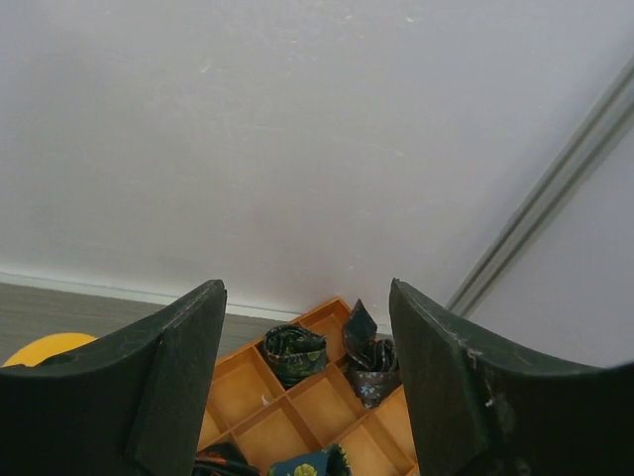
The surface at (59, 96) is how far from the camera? 421 mm.
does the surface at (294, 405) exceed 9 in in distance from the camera Yes.
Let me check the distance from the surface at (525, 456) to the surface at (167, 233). 553 mm.
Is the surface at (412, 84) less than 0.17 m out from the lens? No.
